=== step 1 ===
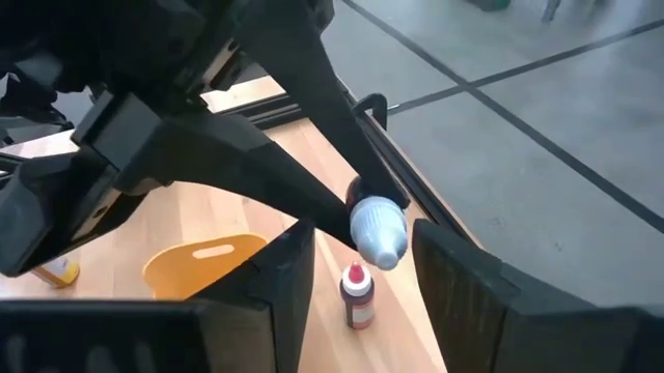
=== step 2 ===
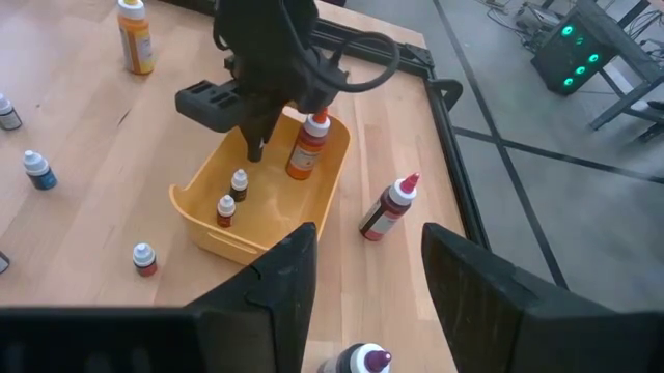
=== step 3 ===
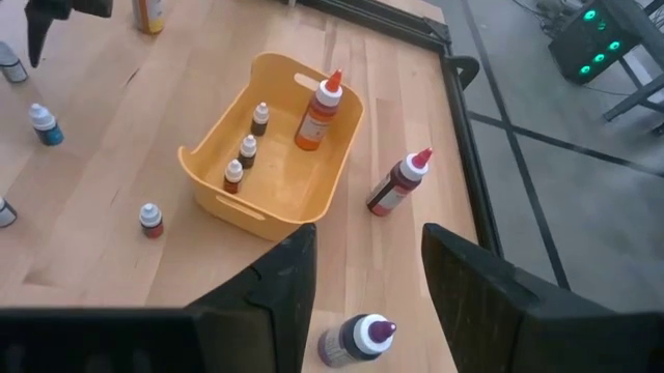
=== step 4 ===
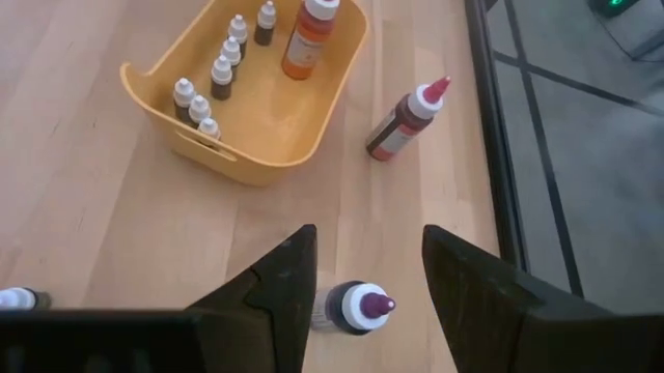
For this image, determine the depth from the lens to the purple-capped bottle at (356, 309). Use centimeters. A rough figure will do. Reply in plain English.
I'd estimate 21 cm.
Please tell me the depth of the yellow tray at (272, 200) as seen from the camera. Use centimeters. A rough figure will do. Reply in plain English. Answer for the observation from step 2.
42 cm or so.
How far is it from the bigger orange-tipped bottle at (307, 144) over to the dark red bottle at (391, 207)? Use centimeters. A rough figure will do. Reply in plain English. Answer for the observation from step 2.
Best guess: 12 cm.
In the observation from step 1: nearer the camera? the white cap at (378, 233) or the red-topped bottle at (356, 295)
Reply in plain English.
The white cap is in front.
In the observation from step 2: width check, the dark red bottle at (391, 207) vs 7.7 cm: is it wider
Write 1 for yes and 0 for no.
0
